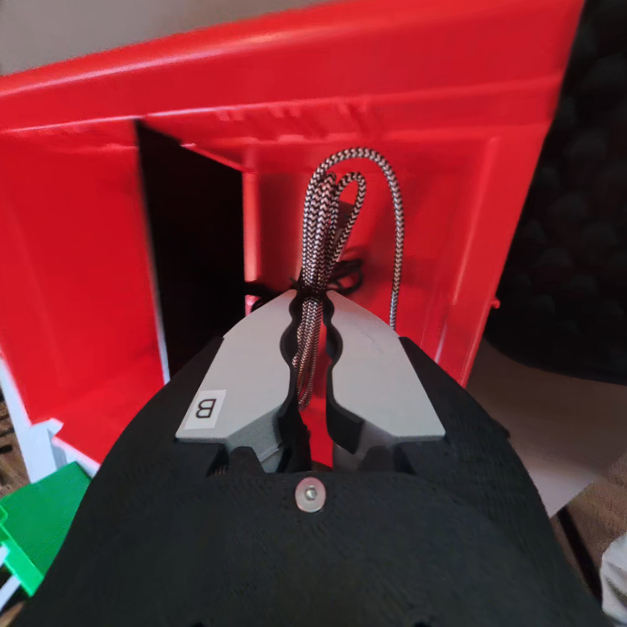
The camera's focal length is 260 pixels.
Is the surface at x=253, y=87 nearer to the camera than the surface at x=67, y=359, or the other way round? surface at x=253, y=87
Is the green bin at x=37, y=508 further away from the camera than the black divider at x=190, y=237? Return a boolean. true
Which is farther from the spot the photo was taken from, the surface at x=590, y=314 or the surface at x=226, y=88? surface at x=590, y=314
